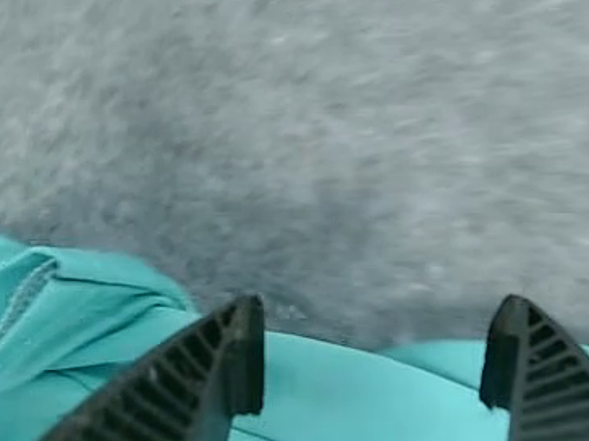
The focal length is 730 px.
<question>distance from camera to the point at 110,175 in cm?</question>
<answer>23.6</answer>
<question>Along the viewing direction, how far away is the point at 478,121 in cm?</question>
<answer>22.3</answer>
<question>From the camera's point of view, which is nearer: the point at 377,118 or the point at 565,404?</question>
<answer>point at 565,404</answer>
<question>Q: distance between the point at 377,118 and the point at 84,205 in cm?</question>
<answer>9.5</answer>
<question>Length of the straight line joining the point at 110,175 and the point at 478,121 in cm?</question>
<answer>11.7</answer>
